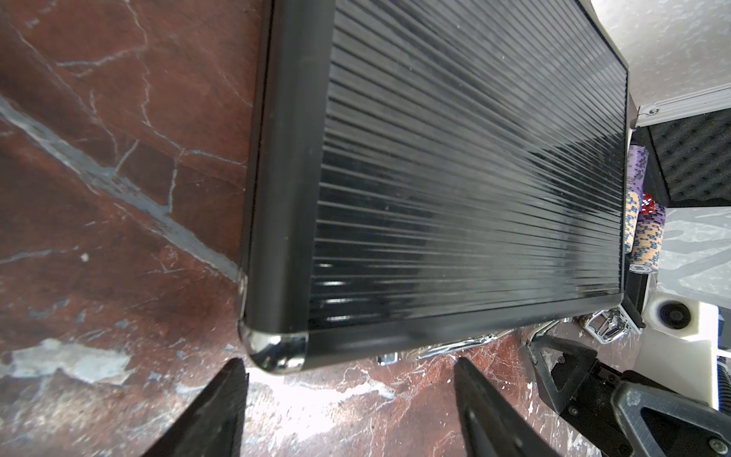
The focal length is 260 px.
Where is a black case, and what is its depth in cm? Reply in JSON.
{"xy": [435, 187], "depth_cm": 10.5}
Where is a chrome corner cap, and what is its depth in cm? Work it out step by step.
Position in the image: (275, 351)
Edges: (244, 345), (305, 355)
Apparent span = sqrt((305 - 244)^2 + (355 - 345)^2) = 62 px
True span ≈ 1.7 cm
Distance from the camera = focal length * true span / apparent span = 260 * 1.7 / 62 = 7.1 cm
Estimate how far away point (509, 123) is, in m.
0.136
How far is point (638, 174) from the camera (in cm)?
33.2
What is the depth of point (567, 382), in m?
0.238
